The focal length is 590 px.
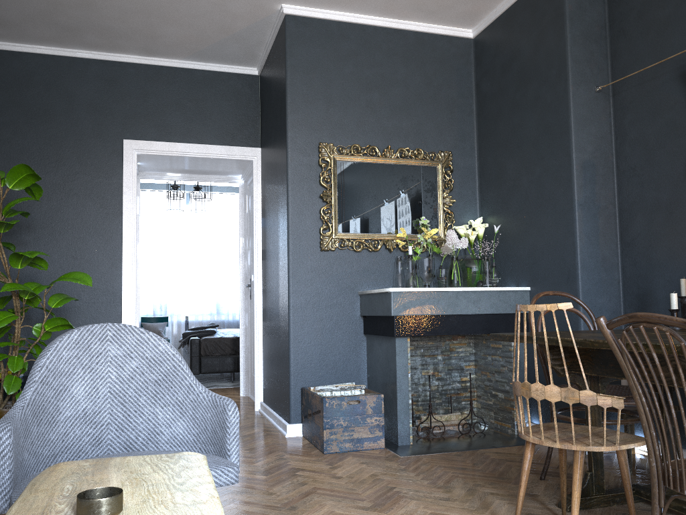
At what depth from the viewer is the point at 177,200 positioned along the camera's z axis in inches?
310

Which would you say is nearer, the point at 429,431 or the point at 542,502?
the point at 542,502

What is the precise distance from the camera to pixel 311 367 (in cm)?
409

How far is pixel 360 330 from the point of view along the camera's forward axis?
4212mm

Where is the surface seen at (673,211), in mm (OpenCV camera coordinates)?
(1783, -299, 3203)

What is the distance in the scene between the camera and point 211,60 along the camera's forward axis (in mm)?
5092

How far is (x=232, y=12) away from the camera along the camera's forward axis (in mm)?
4293

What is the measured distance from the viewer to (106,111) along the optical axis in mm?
4902

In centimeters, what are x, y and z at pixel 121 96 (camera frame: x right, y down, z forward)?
(-184, -142, 495)

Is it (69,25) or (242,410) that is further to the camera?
(242,410)

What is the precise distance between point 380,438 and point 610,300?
160cm

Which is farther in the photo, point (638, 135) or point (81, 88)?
point (81, 88)

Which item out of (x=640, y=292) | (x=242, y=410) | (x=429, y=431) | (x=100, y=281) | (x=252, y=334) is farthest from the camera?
(x=252, y=334)

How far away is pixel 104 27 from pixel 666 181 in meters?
4.01

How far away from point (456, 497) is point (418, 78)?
10.1 ft

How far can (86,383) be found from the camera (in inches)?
72.3

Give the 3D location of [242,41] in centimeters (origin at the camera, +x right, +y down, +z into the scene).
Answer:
(-81, -180, 475)

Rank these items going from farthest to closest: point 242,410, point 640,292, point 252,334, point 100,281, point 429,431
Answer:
point 252,334, point 242,410, point 100,281, point 429,431, point 640,292

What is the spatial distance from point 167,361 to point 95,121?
11.8ft

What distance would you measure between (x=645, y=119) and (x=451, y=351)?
1984 mm

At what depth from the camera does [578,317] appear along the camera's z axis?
3483 millimetres

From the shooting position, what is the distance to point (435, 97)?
4533 millimetres

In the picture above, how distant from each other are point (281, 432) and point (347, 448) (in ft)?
2.51
